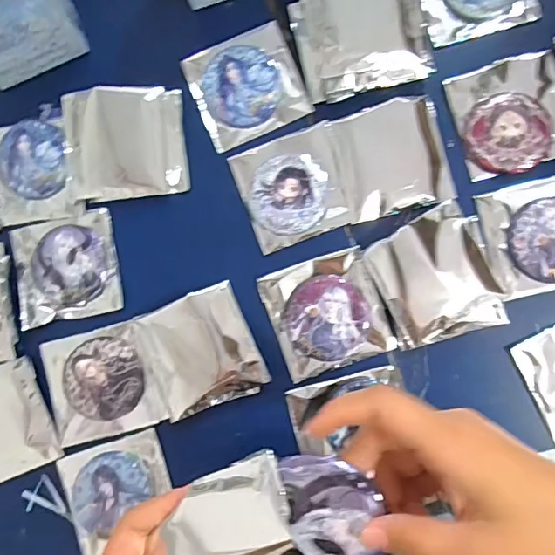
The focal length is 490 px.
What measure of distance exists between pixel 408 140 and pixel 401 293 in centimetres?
13.9

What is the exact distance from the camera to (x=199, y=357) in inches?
16.70

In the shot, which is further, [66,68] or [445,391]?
[66,68]

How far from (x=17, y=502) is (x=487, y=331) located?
0.448m

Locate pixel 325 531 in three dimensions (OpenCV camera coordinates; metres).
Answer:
(0.023, 0.121, 0.234)

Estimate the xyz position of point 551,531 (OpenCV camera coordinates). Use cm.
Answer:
(10.8, 10.0, 19.3)

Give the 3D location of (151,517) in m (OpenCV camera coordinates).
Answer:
(-0.066, 0.126, 0.259)

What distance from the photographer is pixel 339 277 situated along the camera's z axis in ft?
1.417

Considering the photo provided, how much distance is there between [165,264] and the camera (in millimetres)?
451

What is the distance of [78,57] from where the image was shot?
482 mm

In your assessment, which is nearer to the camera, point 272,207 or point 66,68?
point 272,207

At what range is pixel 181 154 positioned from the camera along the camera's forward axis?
456 mm

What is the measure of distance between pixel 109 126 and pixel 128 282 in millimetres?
144

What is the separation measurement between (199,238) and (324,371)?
16.5 centimetres

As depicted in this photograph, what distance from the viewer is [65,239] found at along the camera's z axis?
1.507 feet

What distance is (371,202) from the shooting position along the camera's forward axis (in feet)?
1.430

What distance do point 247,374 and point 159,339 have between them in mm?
83

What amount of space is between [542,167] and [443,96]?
0.351 ft

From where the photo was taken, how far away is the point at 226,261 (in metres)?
0.450

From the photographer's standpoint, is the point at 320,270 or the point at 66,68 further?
the point at 66,68

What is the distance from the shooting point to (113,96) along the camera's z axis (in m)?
0.451
